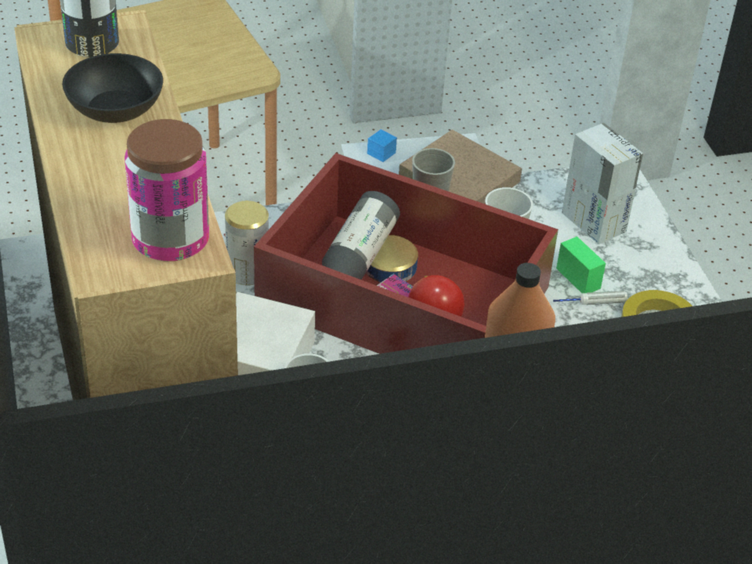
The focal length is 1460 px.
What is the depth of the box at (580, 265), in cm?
226.6
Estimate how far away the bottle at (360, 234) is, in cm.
224.1
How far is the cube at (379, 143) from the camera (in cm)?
263.7
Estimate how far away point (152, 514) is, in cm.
164.6
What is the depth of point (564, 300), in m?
2.254
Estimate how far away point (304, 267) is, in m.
2.124
